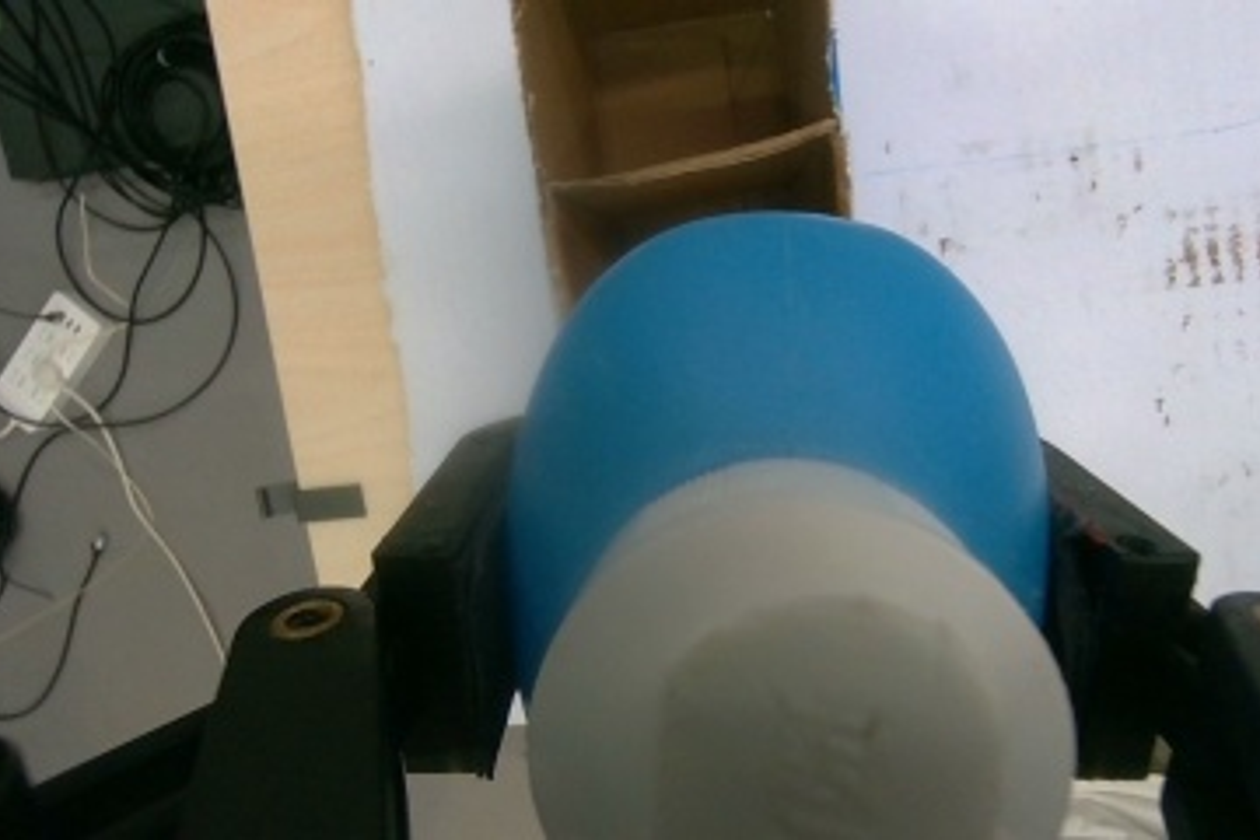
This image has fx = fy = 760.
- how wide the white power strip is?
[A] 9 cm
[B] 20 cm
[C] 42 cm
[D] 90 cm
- A
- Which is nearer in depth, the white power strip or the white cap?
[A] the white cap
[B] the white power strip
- A
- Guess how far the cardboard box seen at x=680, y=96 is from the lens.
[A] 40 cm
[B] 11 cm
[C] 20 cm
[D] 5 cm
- A
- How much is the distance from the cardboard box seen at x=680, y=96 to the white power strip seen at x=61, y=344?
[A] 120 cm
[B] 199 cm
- A
